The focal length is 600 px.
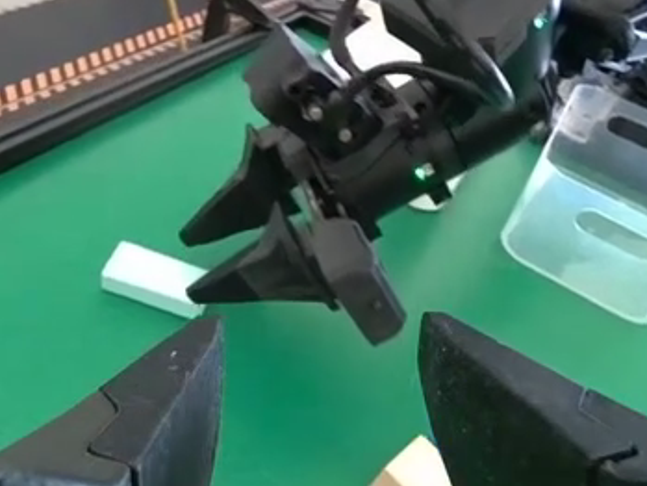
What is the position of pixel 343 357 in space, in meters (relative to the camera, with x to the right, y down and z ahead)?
(0.011, 0.067, 0.357)

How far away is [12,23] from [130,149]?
2.190m

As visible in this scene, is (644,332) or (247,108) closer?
(644,332)

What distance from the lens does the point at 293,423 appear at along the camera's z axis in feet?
1.029

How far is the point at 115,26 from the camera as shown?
7.830 feet

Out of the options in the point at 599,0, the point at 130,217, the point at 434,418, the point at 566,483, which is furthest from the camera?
the point at 130,217

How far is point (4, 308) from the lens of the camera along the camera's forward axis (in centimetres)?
31.0

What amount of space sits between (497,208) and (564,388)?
462 mm

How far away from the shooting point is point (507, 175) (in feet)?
1.871

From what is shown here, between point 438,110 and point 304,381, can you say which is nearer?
point 438,110

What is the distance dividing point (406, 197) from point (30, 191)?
0.244m

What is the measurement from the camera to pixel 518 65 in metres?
0.255

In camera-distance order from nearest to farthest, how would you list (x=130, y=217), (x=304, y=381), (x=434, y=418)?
(x=434, y=418) → (x=304, y=381) → (x=130, y=217)

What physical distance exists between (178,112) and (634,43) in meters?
0.335

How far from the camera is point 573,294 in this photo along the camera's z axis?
1.528ft

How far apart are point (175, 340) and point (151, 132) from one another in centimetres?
40.4

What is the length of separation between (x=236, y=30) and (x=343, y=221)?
1.330ft

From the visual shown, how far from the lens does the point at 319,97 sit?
0.271 metres

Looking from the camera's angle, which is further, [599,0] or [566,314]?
[566,314]

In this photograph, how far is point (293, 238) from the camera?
29.0 cm

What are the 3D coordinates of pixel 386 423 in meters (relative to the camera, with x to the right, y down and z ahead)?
(0.033, 0.098, 0.331)

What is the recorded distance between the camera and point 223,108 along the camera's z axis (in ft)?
1.705

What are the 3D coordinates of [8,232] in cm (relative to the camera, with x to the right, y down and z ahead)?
(-19.2, -0.6, 34.8)
